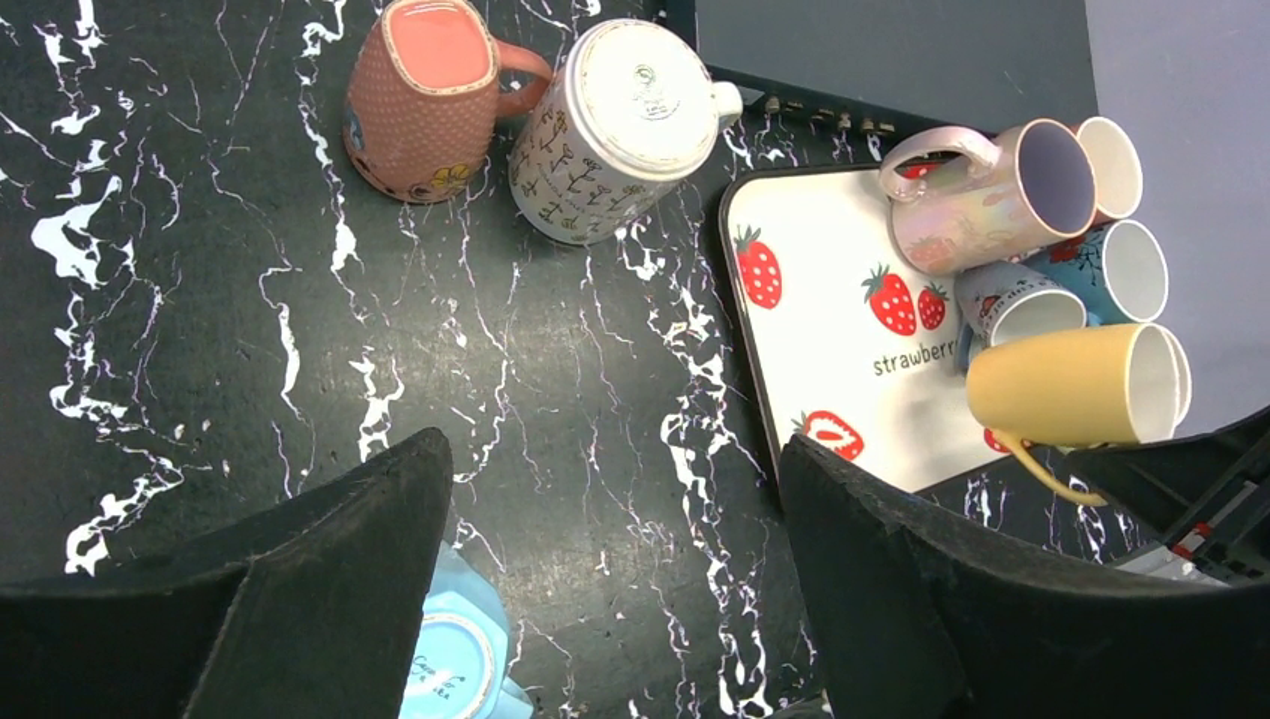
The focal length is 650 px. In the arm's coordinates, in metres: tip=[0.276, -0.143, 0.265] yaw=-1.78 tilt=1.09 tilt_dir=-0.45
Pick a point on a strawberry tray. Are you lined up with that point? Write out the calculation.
Strawberry tray: pixel (848, 318)
Spot straight below the gripper: (439, 457)
Offset right in the picture ≈ 0.306 m
Offset up in the picture ≈ 0.111 m
Picture right, in the arm's axes = (cos(yaw), sin(yaw)) = (cos(-1.78), sin(-1.78)) = (-0.208, -0.978)
Picture up, in the arm's axes = (-sin(yaw), cos(yaw)) = (0.978, -0.208)
Move = offset right * picture right + offset up * picture up = 0.306 * (-0.208, -0.978) + 0.111 * (0.978, -0.208) = (0.045, -0.322) m
Goal = tip + move = (0.276, -0.143) + (0.045, -0.322) = (0.321, -0.465) m
Distance to move = sqrt(0.045^2 + (-0.322)^2) = 0.325 m
Lined up (within 0.02 m)? 0.325 >= 0.02, so no
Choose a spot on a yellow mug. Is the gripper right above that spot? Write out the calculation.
Yellow mug: pixel (1073, 388)
Spot straight below the gripper: (439, 457)
Offset right in the picture ≈ 0.355 m
Offset up in the picture ≈ 0.044 m
Picture right, in the arm's axes = (cos(yaw), sin(yaw)) = (cos(-1.78), sin(-1.78)) = (-0.208, -0.978)
Picture up, in the arm's axes = (-sin(yaw), cos(yaw)) = (0.978, -0.208)
Move = offset right * picture right + offset up * picture up = 0.355 * (-0.208, -0.978) + 0.044 * (0.978, -0.208) = (-0.031, -0.356) m
Goal = tip + move = (0.276, -0.143) + (-0.031, -0.356) = (0.245, -0.499) m
Distance to move = sqrt((-0.031)^2 + (-0.356)^2) = 0.357 m
Lined up (within 0.02 m)? 0.357 >= 0.02, so no
